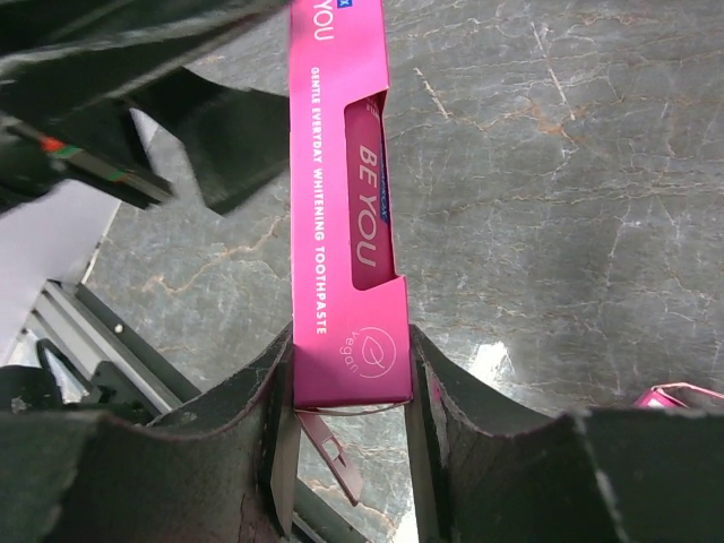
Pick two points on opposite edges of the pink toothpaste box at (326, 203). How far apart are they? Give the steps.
Actual size ~ 3.0 cm
Endpoints: (292, 204), (390, 202)
Size in pixels = sqrt((390 - 292)**2 + (204 - 202)**2) = 98 px
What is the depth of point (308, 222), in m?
0.126
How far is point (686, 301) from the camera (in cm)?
23.1
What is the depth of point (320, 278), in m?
0.122
